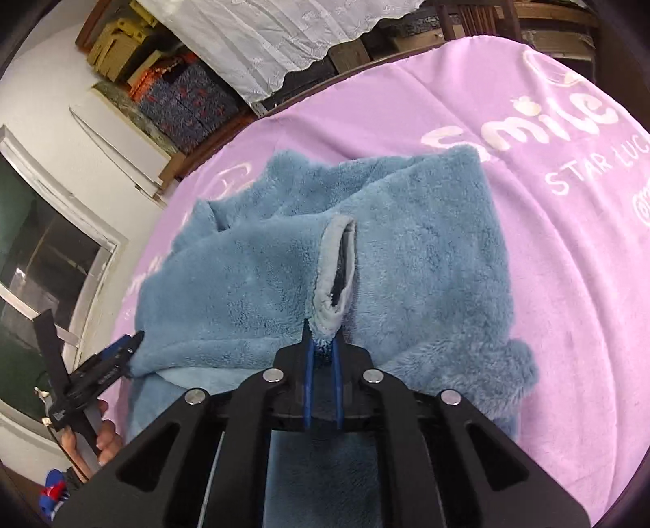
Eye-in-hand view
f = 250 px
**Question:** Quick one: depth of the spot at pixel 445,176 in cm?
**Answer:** 12

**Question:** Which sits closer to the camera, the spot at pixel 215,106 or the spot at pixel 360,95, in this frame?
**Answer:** spot at pixel 360,95

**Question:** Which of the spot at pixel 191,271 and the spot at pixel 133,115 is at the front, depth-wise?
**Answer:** spot at pixel 191,271

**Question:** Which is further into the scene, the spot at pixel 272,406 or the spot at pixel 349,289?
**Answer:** spot at pixel 349,289

